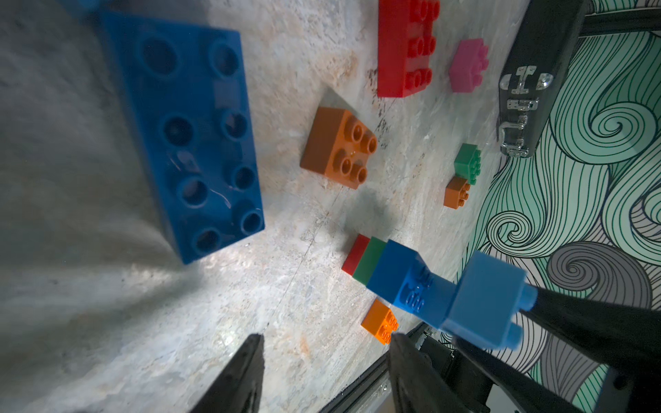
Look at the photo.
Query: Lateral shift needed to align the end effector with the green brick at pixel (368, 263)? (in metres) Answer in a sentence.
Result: The left/right displacement of the green brick at pixel (368, 263) relative to the tool tip is 0.031 m right.
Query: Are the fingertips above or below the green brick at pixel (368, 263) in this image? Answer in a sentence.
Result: In the image, the fingertips are below the green brick at pixel (368, 263).
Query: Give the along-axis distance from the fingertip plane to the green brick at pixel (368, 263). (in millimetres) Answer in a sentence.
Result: In the pointing direction, the distance still to close between the jaws and the green brick at pixel (368, 263) is 72 mm.
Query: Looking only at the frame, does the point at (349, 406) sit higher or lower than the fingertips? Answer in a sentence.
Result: In the frame, the point at (349, 406) appears lower than the fingertips.
